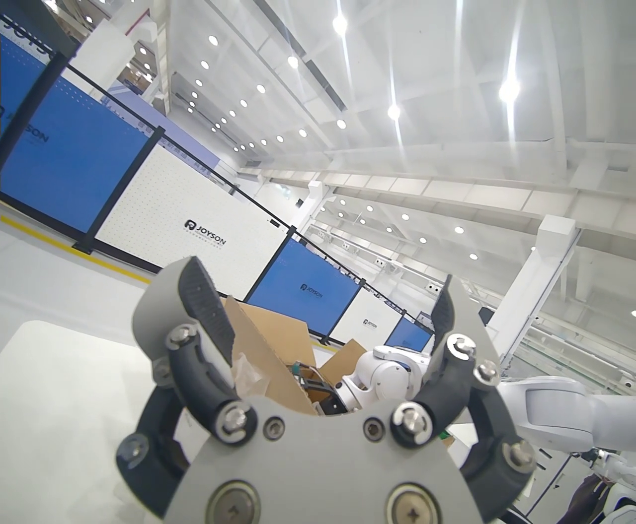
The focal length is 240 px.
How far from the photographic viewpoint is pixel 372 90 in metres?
7.847

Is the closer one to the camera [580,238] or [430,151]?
[580,238]

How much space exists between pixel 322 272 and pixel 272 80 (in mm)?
10183

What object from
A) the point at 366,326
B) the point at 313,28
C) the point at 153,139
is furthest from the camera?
the point at 313,28

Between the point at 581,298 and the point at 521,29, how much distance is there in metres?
8.740

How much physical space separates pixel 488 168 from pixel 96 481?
10102 millimetres

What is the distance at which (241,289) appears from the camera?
8.794 feet

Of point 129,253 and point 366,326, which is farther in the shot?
point 366,326

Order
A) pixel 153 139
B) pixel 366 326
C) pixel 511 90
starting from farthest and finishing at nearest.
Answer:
pixel 511 90 → pixel 366 326 → pixel 153 139

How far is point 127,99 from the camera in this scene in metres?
8.481

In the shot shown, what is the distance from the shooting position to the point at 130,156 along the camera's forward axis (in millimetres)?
1808

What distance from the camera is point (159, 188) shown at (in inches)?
77.90

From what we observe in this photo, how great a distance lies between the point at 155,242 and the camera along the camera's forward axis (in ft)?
6.923

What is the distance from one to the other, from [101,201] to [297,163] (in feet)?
40.551

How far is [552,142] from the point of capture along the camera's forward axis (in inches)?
236.30

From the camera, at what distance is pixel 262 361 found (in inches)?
10.55

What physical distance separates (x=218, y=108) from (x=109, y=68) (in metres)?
5.314

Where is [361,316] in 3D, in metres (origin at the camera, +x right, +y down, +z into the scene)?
(0.581, 0.865, 3.770)

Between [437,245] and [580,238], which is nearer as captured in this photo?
[580,238]

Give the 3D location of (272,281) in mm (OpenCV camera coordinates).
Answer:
(-625, 234, 2820)

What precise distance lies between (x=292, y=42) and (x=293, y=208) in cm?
718.0

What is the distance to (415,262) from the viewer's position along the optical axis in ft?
36.192

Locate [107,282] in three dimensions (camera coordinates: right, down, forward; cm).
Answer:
(-162.5, 15.1, 169.5)
